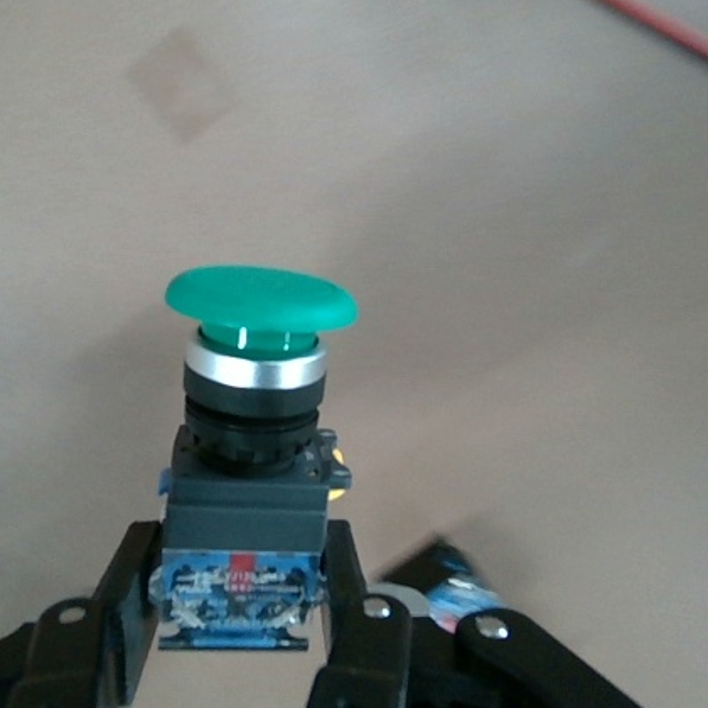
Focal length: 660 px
length estimate for the green button	1.5 inches.
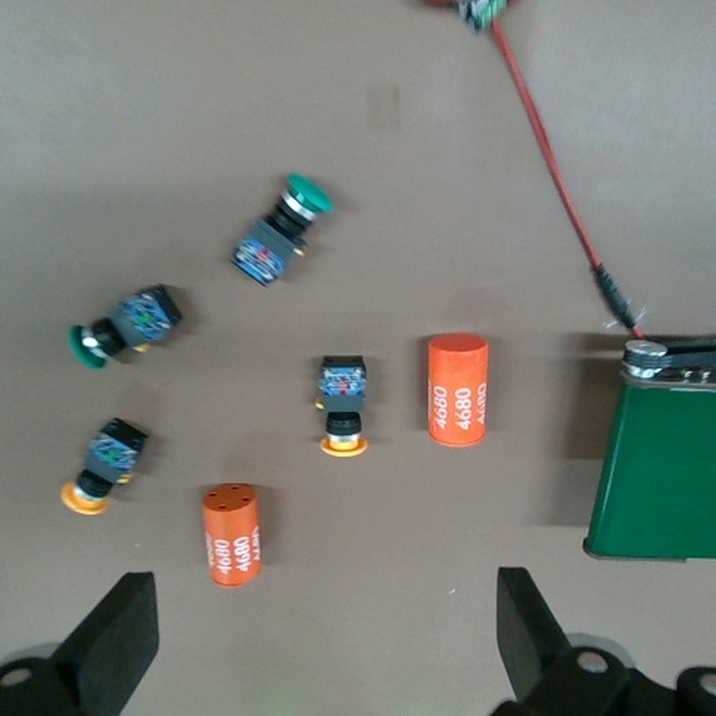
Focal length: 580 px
length estimate for the orange cylinder seen at (457, 354)	3.5 inches.
